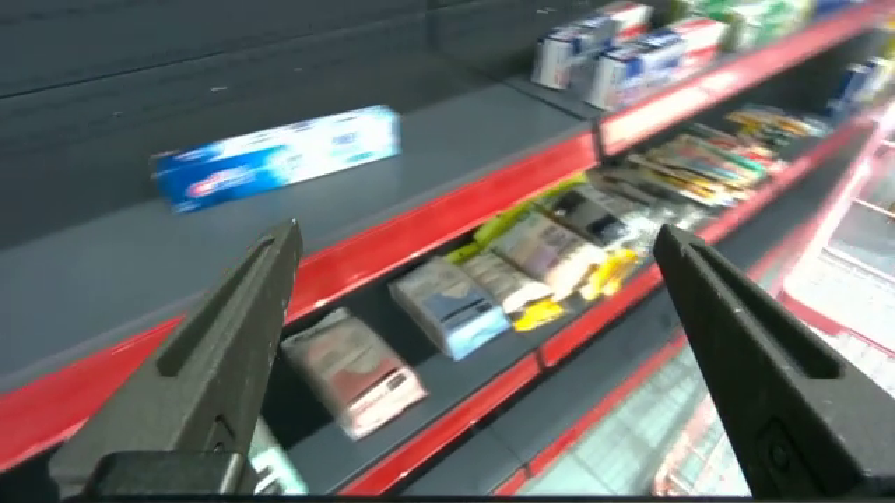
Question: The packets: how wide? Report lengths in cm. Leave out the unit.
Answer: 13.0

